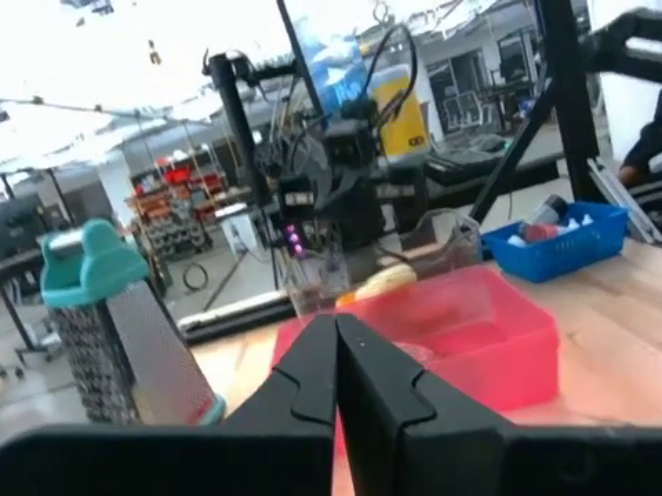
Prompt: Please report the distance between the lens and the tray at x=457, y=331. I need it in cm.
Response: 53.2 cm

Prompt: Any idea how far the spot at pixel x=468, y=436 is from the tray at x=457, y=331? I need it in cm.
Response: 51.0 cm

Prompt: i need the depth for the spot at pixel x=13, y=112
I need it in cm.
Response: 384.6 cm

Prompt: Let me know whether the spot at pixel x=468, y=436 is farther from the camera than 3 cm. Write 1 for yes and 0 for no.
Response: 1

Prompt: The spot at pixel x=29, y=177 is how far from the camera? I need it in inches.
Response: 160.0 in

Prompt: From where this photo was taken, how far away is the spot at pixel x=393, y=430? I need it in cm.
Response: 6.4 cm

